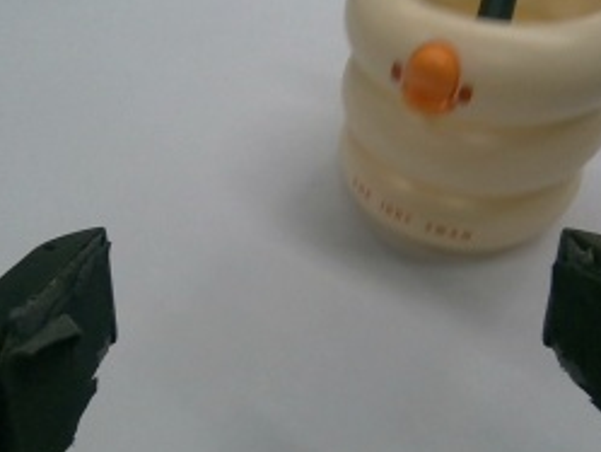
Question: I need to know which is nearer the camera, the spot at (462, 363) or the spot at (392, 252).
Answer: Measured from the camera, the closer of the spot at (462, 363) and the spot at (392, 252) is the spot at (462, 363).

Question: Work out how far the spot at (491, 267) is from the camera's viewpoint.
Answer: The estimated depth of the spot at (491, 267) from the camera is 22.0 cm.

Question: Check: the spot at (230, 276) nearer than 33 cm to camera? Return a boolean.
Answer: true

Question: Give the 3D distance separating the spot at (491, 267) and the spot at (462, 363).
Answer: Measured in 3D, the distance from the spot at (491, 267) to the spot at (462, 363) is 4.7 cm.

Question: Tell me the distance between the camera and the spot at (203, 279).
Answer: The spot at (203, 279) is at a depth of 22.0 cm.

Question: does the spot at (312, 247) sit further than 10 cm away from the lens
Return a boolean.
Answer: true

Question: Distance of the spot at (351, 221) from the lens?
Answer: The spot at (351, 221) appears at a camera distance of 23.8 cm.

